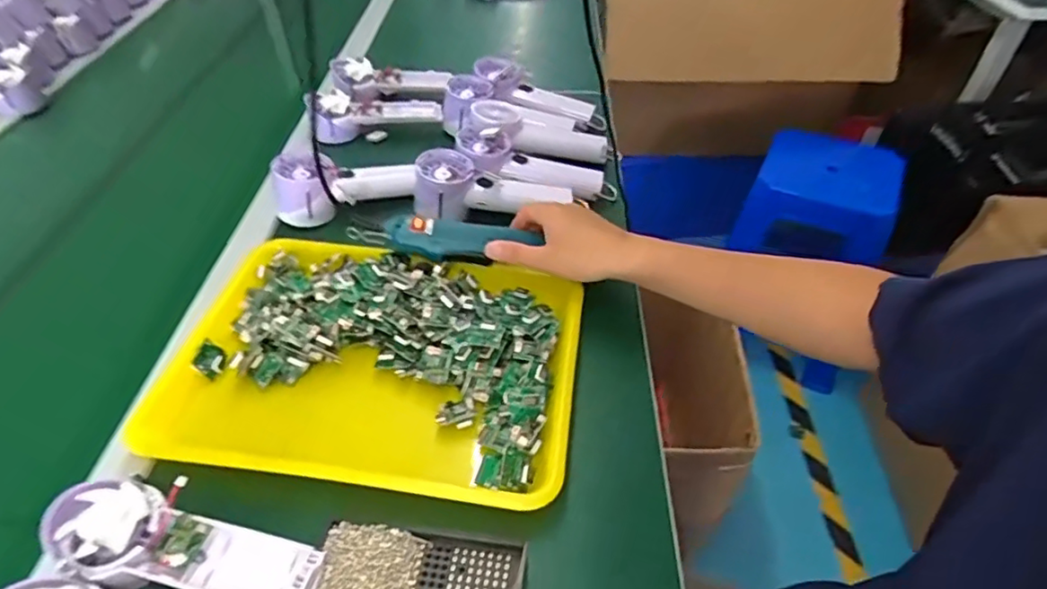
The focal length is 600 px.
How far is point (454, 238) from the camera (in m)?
0.560
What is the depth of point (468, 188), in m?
0.651
